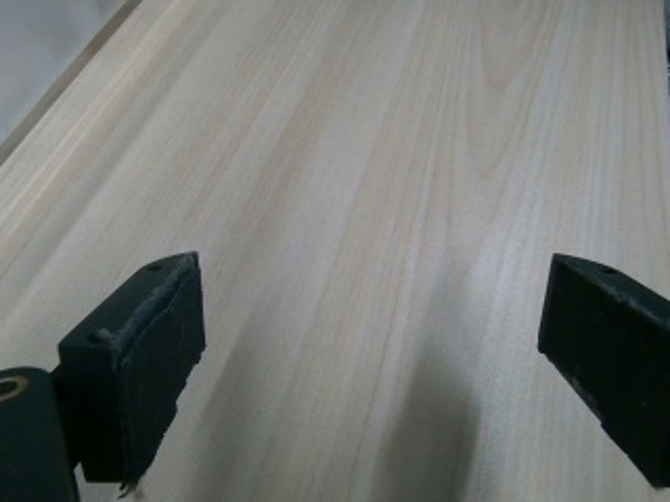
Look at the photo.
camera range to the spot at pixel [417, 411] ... 12 cm
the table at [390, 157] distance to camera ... 16 cm
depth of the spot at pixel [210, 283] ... 13 cm
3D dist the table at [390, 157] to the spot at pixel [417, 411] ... 8 cm
